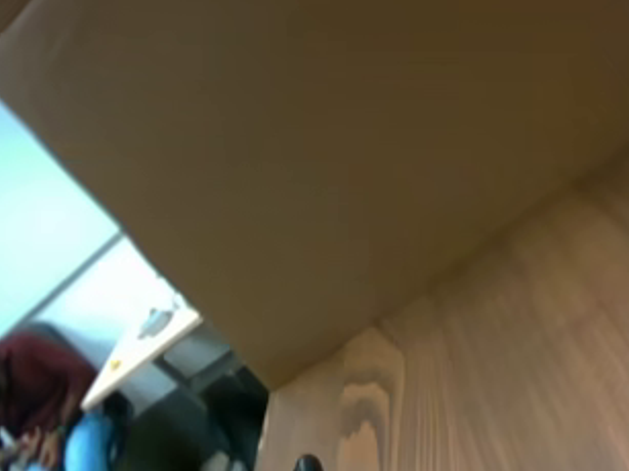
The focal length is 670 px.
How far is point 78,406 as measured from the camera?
247.7 cm

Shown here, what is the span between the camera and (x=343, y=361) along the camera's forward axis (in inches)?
35.09

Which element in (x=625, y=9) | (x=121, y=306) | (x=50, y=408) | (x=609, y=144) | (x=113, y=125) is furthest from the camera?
(x=121, y=306)

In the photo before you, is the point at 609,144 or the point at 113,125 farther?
the point at 113,125

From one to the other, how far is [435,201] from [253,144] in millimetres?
242

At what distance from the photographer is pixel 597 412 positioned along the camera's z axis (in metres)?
0.505

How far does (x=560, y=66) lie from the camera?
766 mm

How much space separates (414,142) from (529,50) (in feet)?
0.544

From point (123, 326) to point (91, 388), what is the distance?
37.8 cm

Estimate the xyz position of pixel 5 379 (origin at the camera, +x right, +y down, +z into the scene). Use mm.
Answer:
(-1150, 539, 2448)

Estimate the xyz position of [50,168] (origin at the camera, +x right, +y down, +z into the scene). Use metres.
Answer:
(-0.976, -0.244, 2.476)

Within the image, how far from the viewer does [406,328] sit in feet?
2.735

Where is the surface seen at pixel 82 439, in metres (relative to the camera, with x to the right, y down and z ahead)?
(-0.854, 0.755, 2.420)

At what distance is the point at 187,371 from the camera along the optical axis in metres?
2.680

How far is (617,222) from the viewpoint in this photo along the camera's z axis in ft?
2.241

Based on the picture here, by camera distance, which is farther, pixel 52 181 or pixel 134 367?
pixel 52 181

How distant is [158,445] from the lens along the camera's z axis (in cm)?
280.1

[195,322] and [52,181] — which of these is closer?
[195,322]

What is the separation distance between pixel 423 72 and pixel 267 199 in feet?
0.827

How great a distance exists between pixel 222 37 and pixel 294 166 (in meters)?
0.177

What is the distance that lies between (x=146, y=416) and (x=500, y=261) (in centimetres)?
229.7

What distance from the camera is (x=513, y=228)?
840 mm

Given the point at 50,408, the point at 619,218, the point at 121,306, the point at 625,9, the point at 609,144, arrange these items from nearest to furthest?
the point at 619,218 < the point at 625,9 < the point at 609,144 < the point at 50,408 < the point at 121,306
